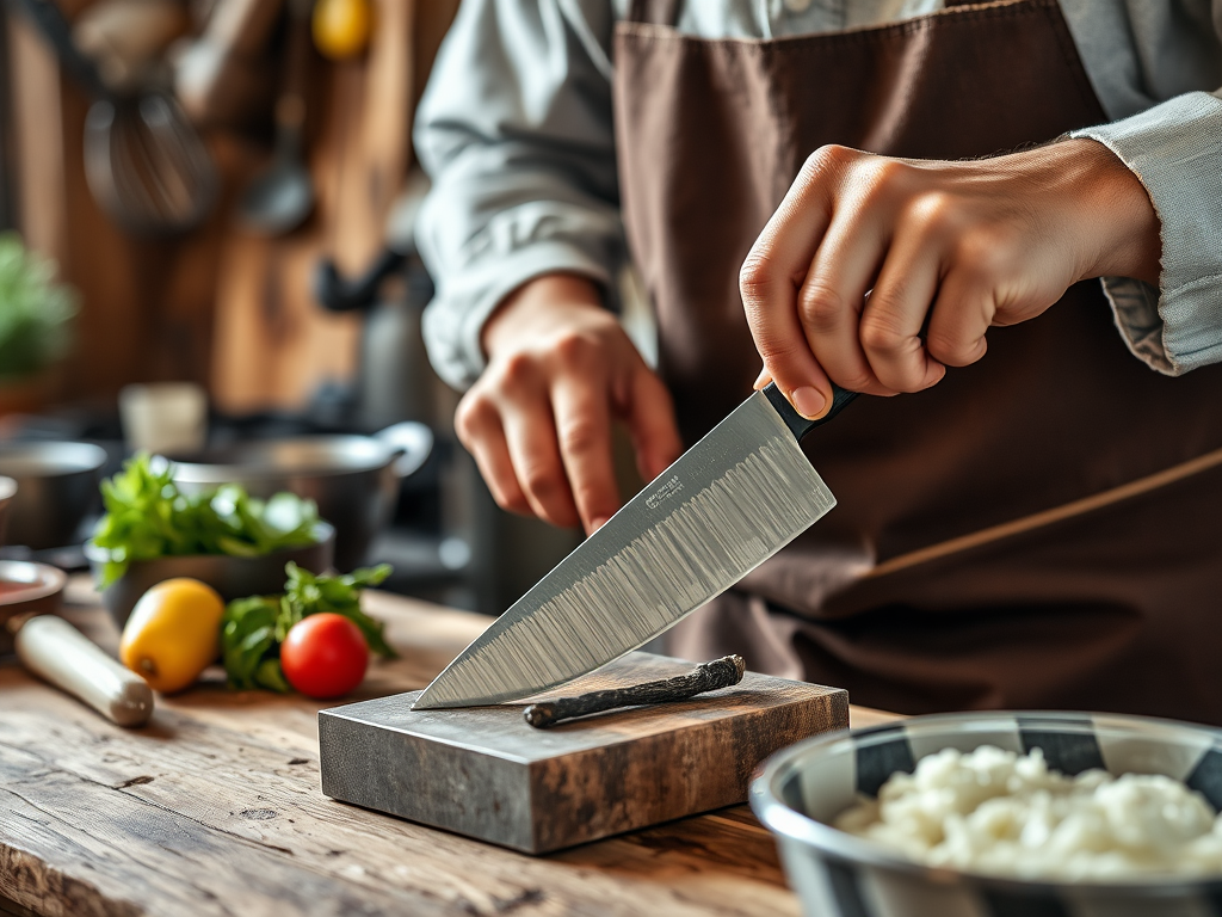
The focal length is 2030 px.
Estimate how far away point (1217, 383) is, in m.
1.03
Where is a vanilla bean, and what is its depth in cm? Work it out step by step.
Pixel: (640, 693)
Endpoints: (524, 717), (745, 670)
Size in pixels = sqrt((745 - 524)^2 + (717 - 670)^2) = 226 px
Real size: about 10.1 cm
Depth = focal length * real size / size in pixels = 2030 * 10.1 / 226 = 90.7 cm
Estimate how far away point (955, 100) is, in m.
1.03
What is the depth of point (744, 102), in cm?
108.6
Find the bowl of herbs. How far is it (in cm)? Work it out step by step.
Pixel: (198, 537)
Endpoints: (93, 537), (333, 540)
Size in pixels = sqrt((333 - 93)^2 + (540 - 537)^2) = 240 px
Real size: about 13.7 cm
Depth = focal length * real size / size in pixels = 2030 * 13.7 / 240 = 115.9 cm
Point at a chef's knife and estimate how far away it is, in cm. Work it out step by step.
Pixel: (652, 559)
Endpoints: (413, 706), (853, 398)
Size in pixels = sqrt((853 - 413)^2 + (706 - 398)^2) = 537 px
Real size: about 24.6 cm
Depth = focal length * real size / size in pixels = 2030 * 24.6 / 537 = 93.0 cm
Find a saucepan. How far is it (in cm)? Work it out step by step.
Pixel: (321, 477)
Endpoints: (174, 469), (412, 472)
Size in pixels = sqrt((412 - 174)^2 + (472 - 469)^2) = 238 px
Real size: about 15.6 cm
Depth = focal length * real size / size in pixels = 2030 * 15.6 / 238 = 133.1 cm
